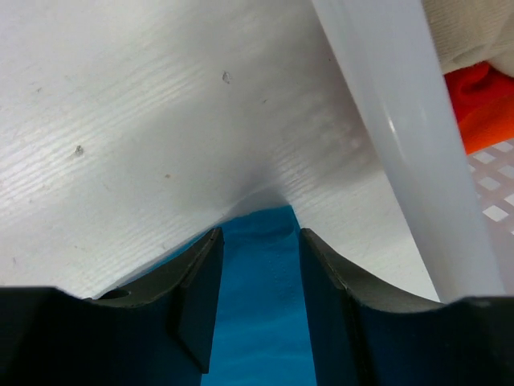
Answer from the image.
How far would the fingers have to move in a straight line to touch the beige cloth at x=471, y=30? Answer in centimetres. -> It's 10.7cm.
